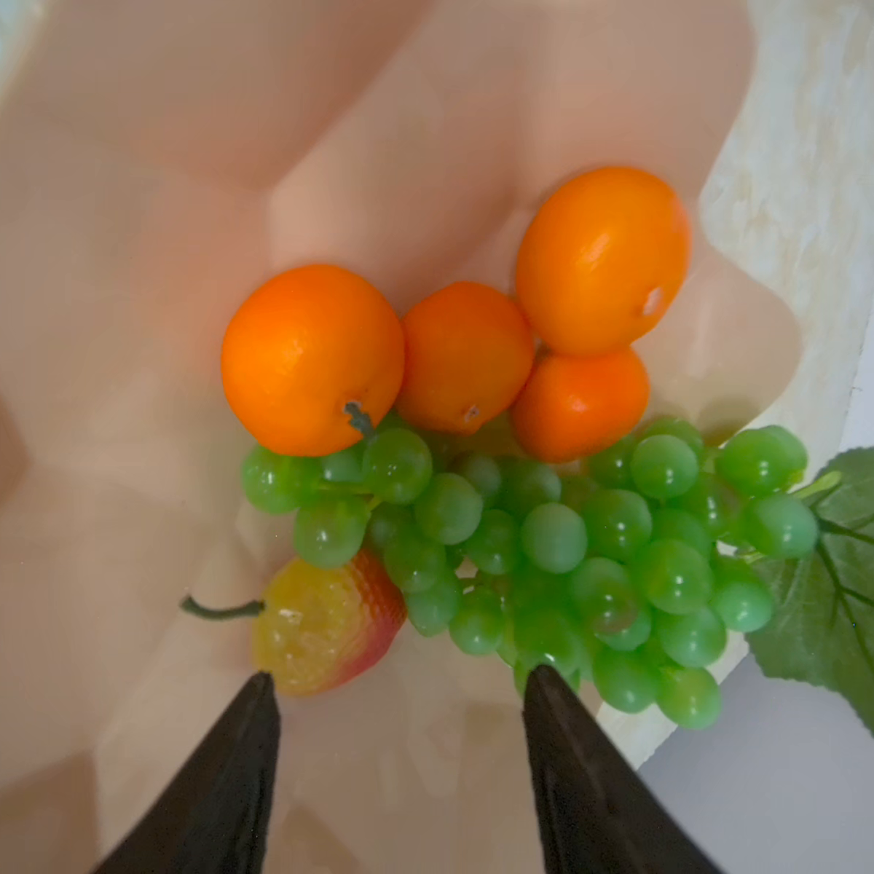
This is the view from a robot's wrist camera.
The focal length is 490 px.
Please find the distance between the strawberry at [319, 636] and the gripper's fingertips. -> 4.2 centimeters, roughly.
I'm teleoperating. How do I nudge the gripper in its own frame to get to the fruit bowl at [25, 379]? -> Move the gripper 6.6 centimeters to the left, 5.6 centimeters up and 1.6 centimeters forward.
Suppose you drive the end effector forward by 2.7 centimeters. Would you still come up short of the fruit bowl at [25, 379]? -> no
